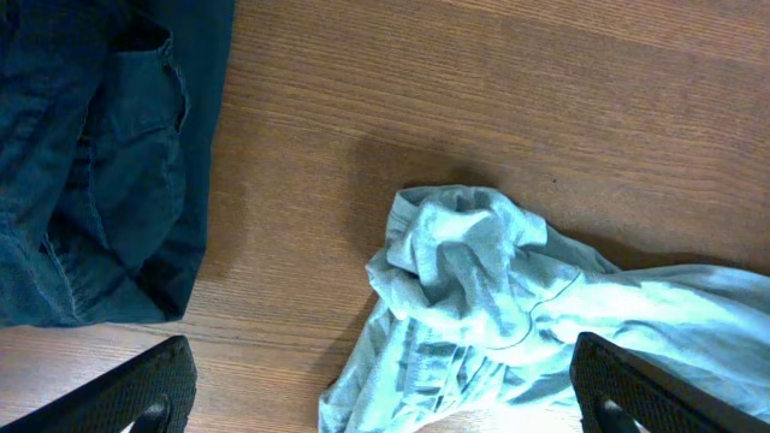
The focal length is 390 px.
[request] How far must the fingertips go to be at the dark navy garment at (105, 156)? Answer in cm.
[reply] 19.1
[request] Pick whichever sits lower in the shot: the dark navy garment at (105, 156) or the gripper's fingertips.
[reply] the gripper's fingertips
